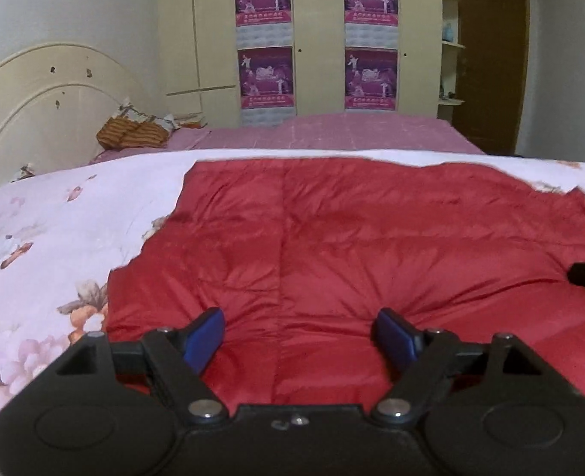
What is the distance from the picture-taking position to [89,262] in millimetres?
252

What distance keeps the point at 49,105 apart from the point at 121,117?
50.6 centimetres

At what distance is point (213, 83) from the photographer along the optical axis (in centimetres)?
206.5

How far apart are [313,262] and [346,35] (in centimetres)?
222.6

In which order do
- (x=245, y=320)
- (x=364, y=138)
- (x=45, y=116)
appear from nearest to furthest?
1. (x=245, y=320)
2. (x=45, y=116)
3. (x=364, y=138)

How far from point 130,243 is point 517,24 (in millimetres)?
3439

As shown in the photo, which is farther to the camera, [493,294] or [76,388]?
[493,294]

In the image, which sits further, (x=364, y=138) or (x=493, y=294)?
(x=364, y=138)

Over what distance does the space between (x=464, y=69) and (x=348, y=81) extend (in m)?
1.213

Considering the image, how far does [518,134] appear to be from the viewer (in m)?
2.533

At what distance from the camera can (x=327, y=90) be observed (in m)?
2.082

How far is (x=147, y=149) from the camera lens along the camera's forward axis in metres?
1.404

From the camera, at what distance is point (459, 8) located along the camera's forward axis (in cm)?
194.6

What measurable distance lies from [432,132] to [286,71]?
3.724ft

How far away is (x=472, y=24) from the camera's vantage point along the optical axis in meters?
2.002

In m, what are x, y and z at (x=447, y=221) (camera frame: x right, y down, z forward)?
(0.101, -0.011, 0.192)

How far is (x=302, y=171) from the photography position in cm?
25.3

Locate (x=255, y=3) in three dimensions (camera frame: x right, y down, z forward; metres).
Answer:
(-0.266, -1.594, 1.744)

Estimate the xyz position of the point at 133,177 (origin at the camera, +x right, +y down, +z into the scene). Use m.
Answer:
(-0.223, -0.084, 0.403)

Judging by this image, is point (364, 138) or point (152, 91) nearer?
point (364, 138)

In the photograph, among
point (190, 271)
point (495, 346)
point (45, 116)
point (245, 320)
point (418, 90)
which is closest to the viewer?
point (495, 346)

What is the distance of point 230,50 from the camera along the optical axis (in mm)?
1937

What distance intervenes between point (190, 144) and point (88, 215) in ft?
4.371
